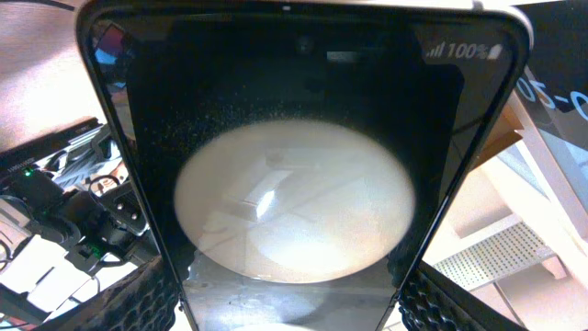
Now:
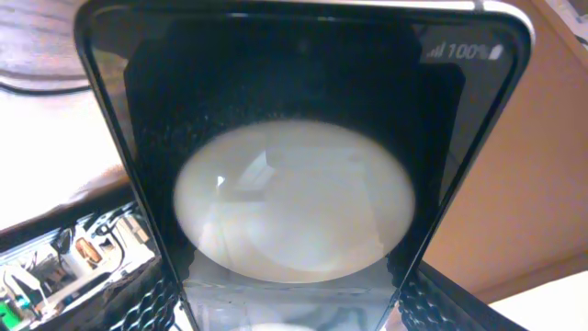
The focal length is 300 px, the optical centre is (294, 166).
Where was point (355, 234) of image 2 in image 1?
moved
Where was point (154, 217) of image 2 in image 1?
on the gripper
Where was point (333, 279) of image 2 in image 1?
moved
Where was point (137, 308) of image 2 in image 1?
on the gripper
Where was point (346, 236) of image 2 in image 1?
moved
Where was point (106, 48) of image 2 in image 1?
moved
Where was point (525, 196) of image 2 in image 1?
hidden
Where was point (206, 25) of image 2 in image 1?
on the gripper
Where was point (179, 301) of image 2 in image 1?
moved
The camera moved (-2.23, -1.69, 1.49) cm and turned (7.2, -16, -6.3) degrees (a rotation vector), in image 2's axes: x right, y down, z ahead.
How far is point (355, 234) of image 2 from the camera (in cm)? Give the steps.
Same point in image 1: it moved, so can't triangulate
Depth ~ 7.2 cm
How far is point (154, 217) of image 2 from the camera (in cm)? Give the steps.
Same point in image 1: it moves with the camera, so can't triangulate
Depth ~ 7.0 cm
